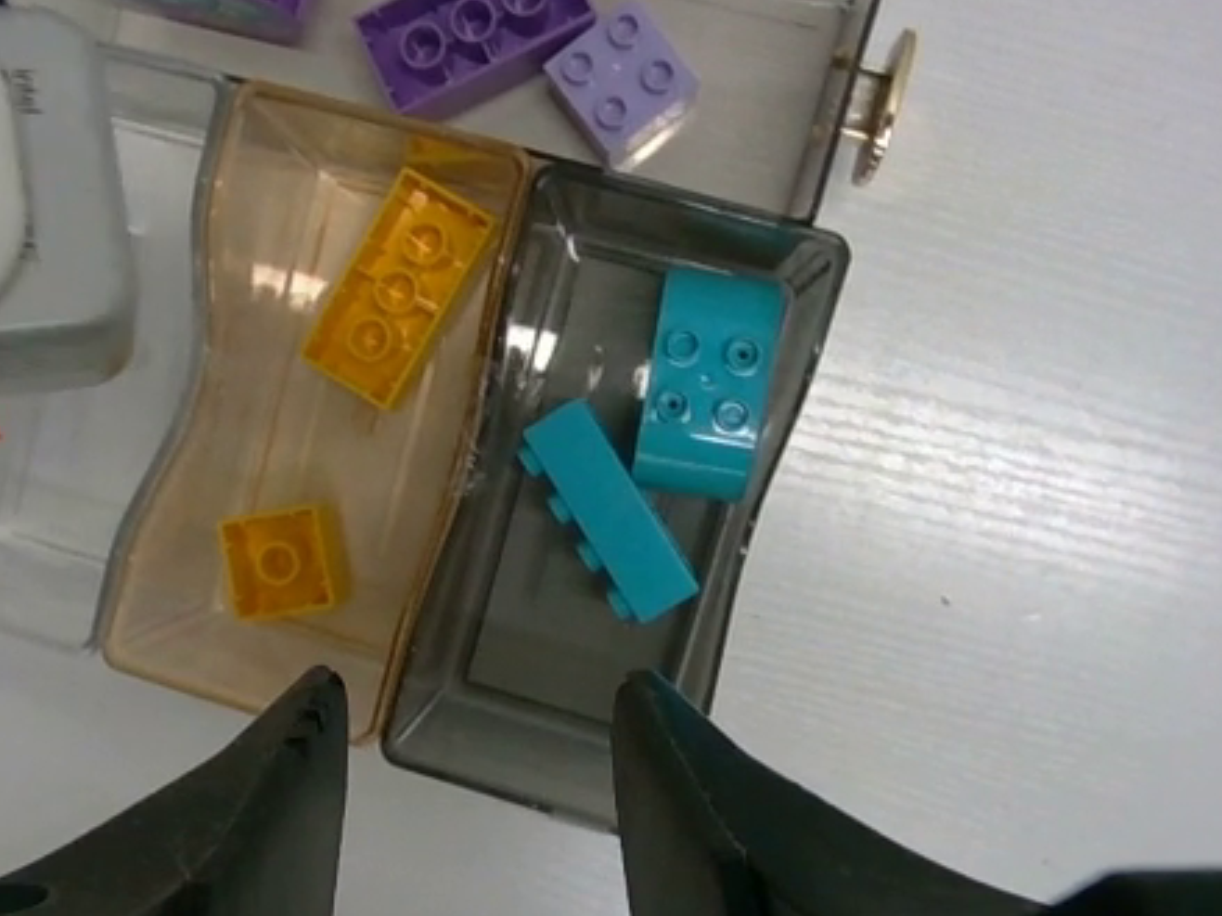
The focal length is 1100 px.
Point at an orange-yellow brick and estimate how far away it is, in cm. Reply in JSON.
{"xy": [396, 293], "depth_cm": 32.4}
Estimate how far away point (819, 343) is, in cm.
26.3
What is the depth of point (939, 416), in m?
0.320
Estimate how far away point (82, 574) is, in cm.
36.1
